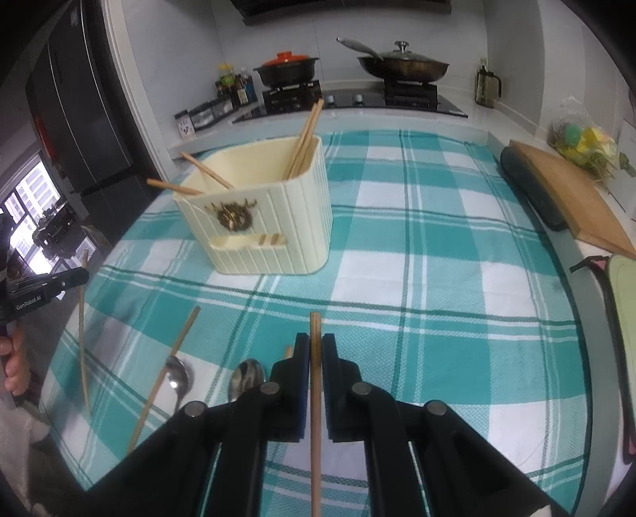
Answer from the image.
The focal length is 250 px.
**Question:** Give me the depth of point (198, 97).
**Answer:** About 75.4 cm.

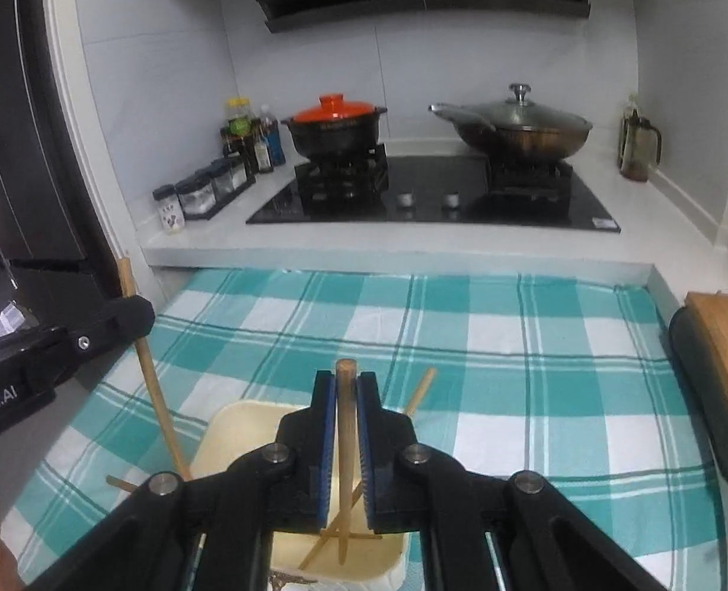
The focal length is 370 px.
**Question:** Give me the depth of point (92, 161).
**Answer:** About 55.3 cm.

